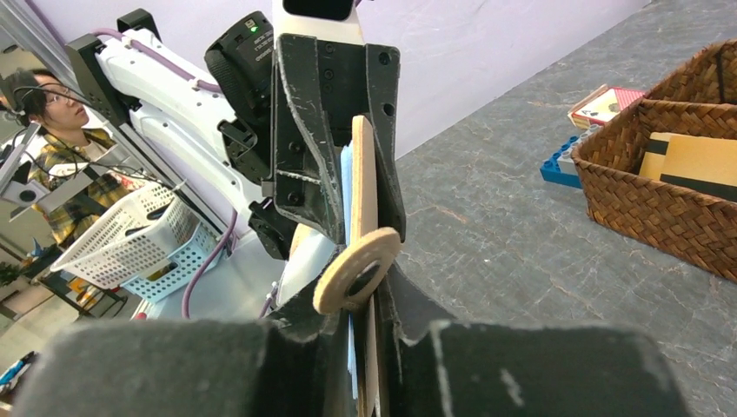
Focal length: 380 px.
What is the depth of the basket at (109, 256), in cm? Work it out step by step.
Real span ~ 25.8 cm
Edge pixels: (91, 282), (177, 198)
Span in the image = sqrt((177 - 91)**2 + (282 - 198)**2) = 120 px
Distance from the camera = focal length * real span / span in the image = 380 * 25.8 / 120 = 81.7 cm
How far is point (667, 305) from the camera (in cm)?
28.0
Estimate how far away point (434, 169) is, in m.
0.629
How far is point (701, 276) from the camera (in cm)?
28.3
